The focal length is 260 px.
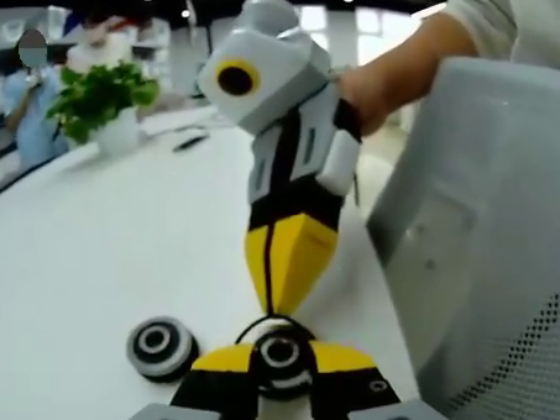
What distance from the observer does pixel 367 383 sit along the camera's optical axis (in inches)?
2.63

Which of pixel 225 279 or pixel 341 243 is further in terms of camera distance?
pixel 341 243

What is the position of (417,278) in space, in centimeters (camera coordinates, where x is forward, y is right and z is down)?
(18.9, 11.3, 5.5)

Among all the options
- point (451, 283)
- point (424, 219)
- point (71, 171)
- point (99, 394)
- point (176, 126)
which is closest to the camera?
point (99, 394)

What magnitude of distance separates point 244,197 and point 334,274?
0.170 metres

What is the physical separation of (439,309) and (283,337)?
11.5 cm

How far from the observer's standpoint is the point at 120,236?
261 millimetres

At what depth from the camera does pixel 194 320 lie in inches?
6.34

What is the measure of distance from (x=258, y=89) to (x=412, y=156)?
16.0 centimetres

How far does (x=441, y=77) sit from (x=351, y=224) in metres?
0.173

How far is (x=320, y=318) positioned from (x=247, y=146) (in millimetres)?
460

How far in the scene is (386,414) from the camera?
4.9cm

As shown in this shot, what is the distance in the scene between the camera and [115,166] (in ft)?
1.804

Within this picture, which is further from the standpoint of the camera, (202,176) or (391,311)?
(202,176)

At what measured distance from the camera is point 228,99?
16.0 cm

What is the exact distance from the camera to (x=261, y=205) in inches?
6.18

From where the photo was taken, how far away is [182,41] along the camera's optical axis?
3.838 meters

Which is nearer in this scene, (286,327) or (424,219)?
(286,327)

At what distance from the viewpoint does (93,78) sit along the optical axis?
1.731ft

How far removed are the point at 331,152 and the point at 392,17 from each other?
5.625m

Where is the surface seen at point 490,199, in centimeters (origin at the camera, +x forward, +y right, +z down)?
(13.7, 14.3, -0.9)

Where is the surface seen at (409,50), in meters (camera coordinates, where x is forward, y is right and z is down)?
(0.208, 0.132, -0.165)

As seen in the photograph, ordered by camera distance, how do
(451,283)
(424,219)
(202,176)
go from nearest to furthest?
(451,283) < (424,219) < (202,176)
